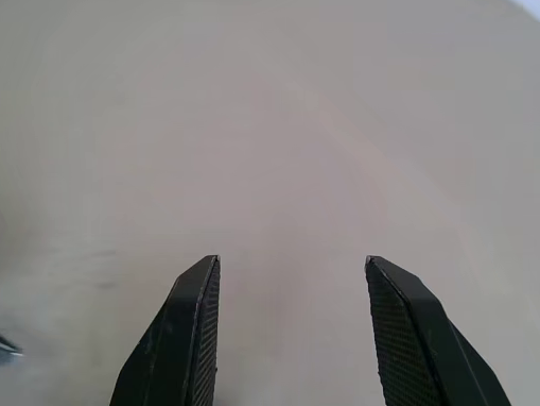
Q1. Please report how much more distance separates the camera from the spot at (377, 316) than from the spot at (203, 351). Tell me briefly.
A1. My estimate is 0.8 in.

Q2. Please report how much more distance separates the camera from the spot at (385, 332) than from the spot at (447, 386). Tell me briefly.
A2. My estimate is 0.9 in.

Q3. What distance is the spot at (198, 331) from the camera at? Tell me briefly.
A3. The depth is 2.8 in.

